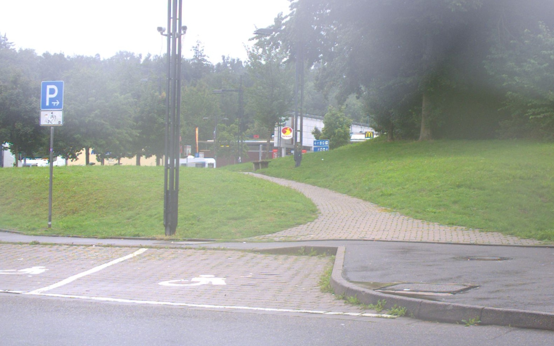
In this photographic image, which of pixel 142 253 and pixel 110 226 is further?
pixel 110 226

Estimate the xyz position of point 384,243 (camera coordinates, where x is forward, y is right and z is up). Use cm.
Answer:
(1989, 176, -115)

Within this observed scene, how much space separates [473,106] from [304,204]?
2459 cm

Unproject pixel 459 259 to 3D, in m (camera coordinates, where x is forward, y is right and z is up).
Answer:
(16.82, 2.54, -1.19)

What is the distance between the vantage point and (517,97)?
47.7 m

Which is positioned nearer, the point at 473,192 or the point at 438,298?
the point at 438,298

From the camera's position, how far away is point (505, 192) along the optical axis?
28.3 m

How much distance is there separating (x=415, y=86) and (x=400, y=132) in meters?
4.49

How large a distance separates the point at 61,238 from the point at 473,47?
2948 centimetres

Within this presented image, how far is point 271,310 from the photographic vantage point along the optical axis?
12925 mm

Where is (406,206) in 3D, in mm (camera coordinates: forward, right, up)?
(27339, 2911, -741)

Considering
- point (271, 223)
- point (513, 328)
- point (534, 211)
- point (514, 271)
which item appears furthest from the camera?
point (534, 211)

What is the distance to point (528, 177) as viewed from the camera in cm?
2976

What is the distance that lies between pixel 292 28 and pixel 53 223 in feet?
67.5

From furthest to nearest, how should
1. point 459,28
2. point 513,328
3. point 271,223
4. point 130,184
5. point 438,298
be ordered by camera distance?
point 459,28
point 130,184
point 271,223
point 438,298
point 513,328

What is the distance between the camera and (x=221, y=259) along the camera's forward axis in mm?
18840

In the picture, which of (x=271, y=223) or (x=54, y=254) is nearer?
(x=54, y=254)

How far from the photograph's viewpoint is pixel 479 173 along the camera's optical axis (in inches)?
1209

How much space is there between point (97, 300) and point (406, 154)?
2988 cm

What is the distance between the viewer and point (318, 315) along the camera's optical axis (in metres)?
12.4

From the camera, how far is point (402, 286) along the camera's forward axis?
540 inches

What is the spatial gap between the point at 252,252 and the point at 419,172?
14.9m

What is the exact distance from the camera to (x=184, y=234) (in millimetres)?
23248
